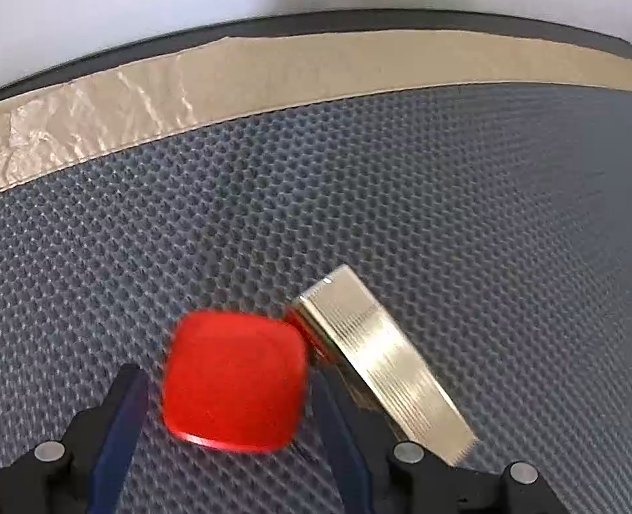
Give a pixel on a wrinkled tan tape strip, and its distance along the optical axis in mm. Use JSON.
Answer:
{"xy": [102, 125], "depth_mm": 154}

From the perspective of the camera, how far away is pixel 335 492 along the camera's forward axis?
0.126m

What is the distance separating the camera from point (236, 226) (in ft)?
0.496

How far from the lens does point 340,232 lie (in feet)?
0.522

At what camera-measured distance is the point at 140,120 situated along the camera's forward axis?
0.159 meters

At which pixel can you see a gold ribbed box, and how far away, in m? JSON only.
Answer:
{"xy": [380, 363], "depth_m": 0.125}

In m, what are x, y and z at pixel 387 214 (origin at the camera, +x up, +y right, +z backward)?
(0.017, 0.030, -0.166)

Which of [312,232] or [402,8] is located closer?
[312,232]

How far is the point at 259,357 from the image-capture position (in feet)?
0.384

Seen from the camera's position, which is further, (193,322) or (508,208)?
(508,208)

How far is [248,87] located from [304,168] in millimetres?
49

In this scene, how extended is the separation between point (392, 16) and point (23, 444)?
0.953ft

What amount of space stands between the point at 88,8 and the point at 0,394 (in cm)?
19.1

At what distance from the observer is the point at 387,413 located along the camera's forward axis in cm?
12.0

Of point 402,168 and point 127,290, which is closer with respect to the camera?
point 127,290

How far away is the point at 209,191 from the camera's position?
6.04 inches

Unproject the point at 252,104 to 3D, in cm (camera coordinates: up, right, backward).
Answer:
(6.9, -2.6, -17.2)

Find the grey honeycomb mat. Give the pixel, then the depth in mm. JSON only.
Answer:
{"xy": [499, 219], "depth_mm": 179}

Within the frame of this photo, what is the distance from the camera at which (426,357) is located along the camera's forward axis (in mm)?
149

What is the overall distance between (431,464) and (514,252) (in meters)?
0.128
